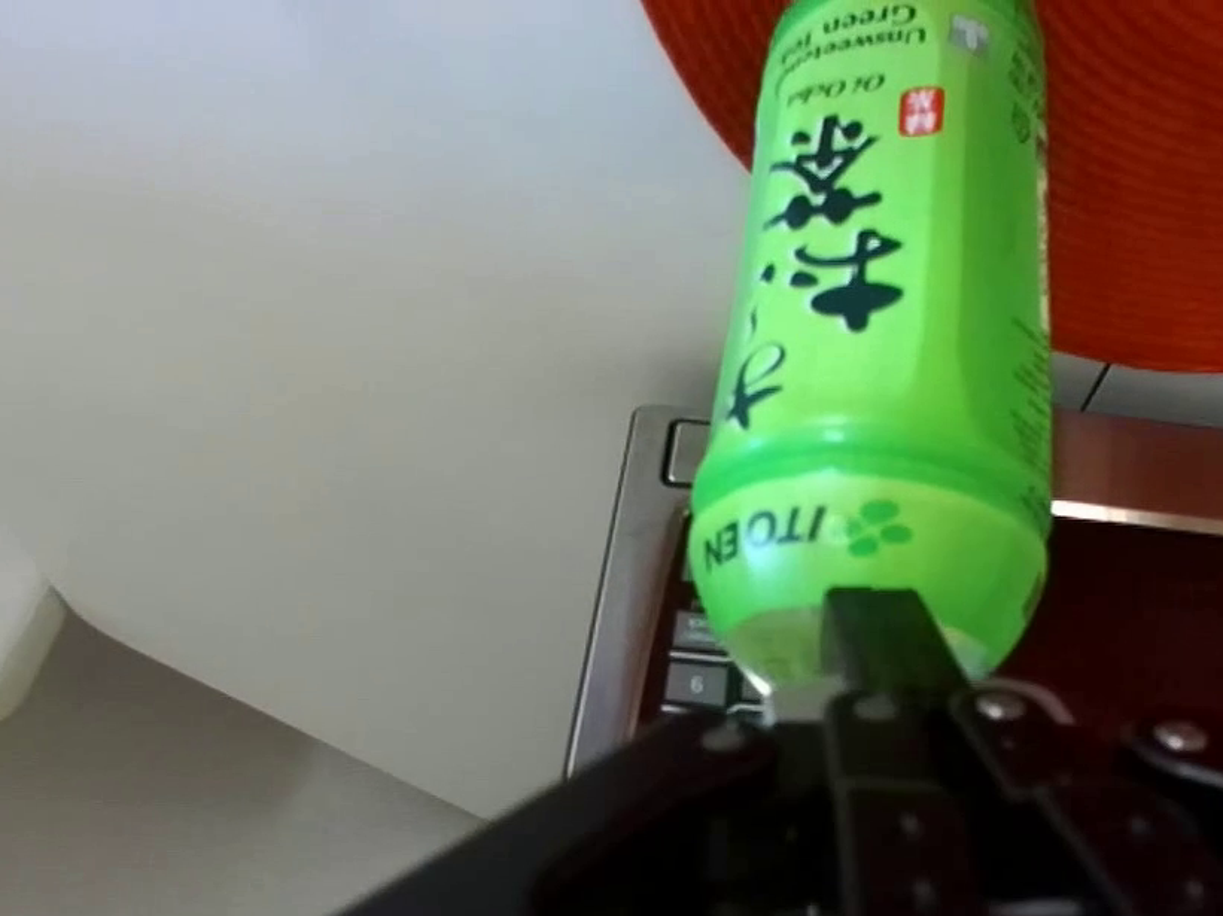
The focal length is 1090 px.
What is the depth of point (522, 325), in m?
0.38
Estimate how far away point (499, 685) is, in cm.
60.4
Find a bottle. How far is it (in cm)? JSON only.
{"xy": [875, 471], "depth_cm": 16.7}
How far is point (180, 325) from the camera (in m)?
0.40
